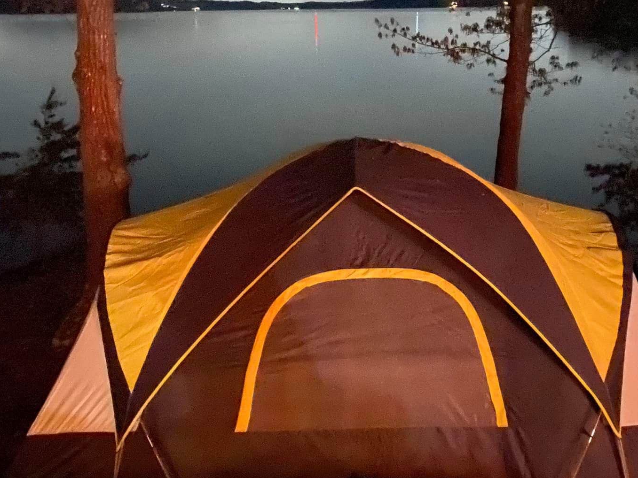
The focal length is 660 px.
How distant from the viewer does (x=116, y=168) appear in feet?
19.3

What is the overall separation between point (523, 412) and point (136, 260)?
2.46 m

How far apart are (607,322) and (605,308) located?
9 centimetres

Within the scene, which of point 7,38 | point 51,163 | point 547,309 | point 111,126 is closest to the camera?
point 547,309

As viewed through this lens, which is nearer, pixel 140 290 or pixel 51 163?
pixel 140 290

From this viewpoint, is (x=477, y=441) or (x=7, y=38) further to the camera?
(x=7, y=38)

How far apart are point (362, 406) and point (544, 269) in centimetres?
130

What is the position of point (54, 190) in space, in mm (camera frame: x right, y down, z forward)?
(-4799, -889, 12121)

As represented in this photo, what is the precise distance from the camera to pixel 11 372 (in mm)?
5710

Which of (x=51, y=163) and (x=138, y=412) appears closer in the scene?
(x=138, y=412)

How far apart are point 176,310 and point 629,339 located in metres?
2.62

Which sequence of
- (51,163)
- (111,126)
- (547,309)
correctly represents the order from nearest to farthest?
1. (547,309)
2. (111,126)
3. (51,163)

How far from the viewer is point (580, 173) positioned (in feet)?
59.2

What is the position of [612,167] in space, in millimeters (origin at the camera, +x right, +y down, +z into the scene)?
(4814, -1173, 10573)

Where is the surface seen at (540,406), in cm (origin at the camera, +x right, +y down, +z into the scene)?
(124, 94, 368)

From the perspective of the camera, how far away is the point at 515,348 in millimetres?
3706

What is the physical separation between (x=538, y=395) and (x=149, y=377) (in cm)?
216

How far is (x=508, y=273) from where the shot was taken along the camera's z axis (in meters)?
3.56

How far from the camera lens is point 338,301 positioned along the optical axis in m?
3.77

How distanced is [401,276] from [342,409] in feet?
2.79

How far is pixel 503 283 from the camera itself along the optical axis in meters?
3.55

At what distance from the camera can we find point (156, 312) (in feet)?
12.4

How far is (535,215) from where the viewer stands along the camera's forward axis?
4.06 metres
